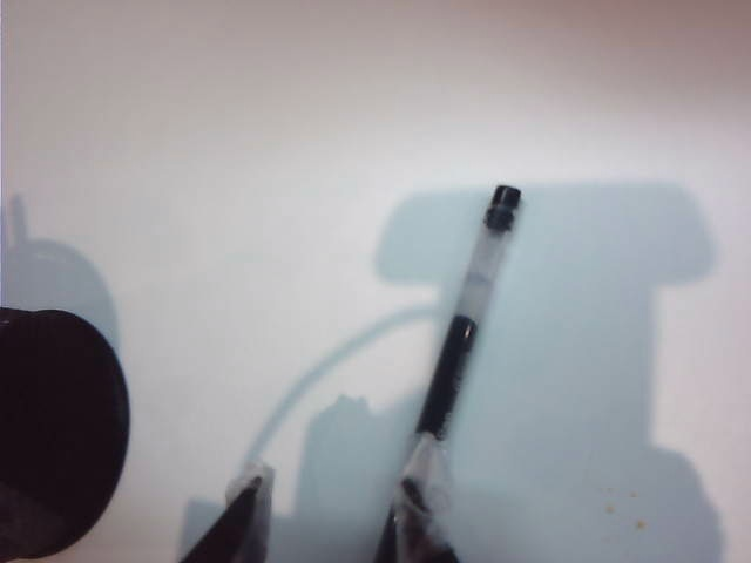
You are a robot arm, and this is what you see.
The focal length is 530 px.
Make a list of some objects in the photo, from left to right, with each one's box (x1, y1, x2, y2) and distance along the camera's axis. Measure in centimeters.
- black cylindrical object: [0, 308, 129, 562]; 17.0 cm
- black pen: [374, 186, 521, 563]; 13.9 cm

